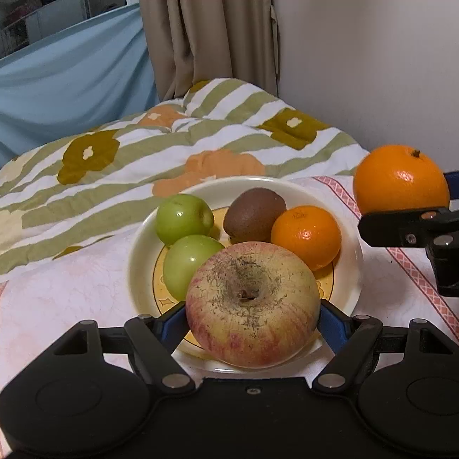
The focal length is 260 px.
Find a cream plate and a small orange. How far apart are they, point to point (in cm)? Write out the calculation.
Cream plate: pixel (339, 279), depth ≈ 21.0 cm
Small orange: pixel (306, 230), depth ≈ 20.2 cm
Gap across the image ≈ 5.1 cm
Depth gap = 21.0 - 20.2 = 0.8 cm
Distance = sqrt(gap across the image^2 + depth gap^2) = sqrt(5.1^2 + 0.8^2) = 5.2 cm
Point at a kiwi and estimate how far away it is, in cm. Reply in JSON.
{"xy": [251, 215], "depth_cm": 23.2}
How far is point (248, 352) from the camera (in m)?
0.111
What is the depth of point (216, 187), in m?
0.273
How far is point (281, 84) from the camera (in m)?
1.211
